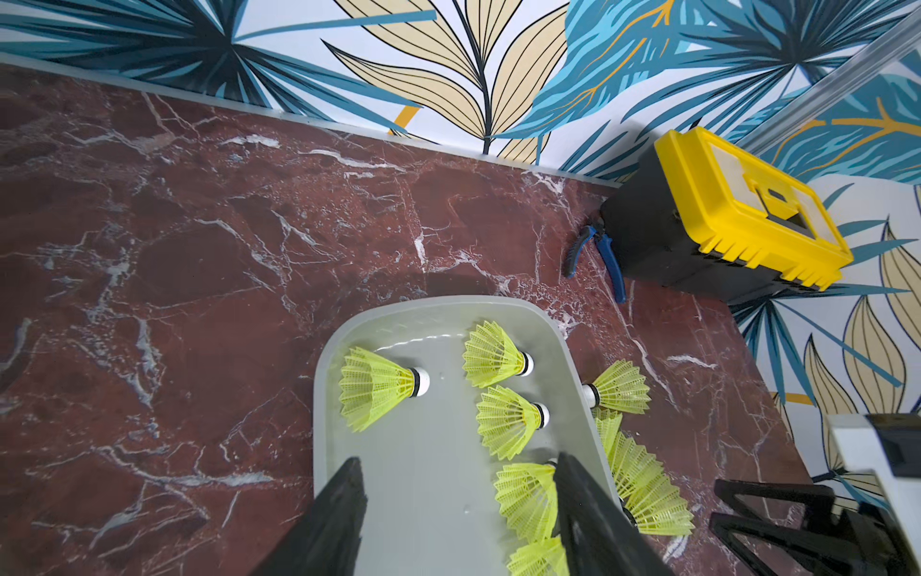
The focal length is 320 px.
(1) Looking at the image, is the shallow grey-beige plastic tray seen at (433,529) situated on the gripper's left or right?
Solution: Left.
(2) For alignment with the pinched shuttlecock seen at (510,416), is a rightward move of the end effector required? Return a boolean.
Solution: True
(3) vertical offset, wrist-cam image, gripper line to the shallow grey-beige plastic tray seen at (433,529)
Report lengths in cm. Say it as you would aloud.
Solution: Twenty-two centimetres down.
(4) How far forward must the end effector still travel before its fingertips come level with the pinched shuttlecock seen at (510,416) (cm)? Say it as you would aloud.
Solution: Eighteen centimetres.
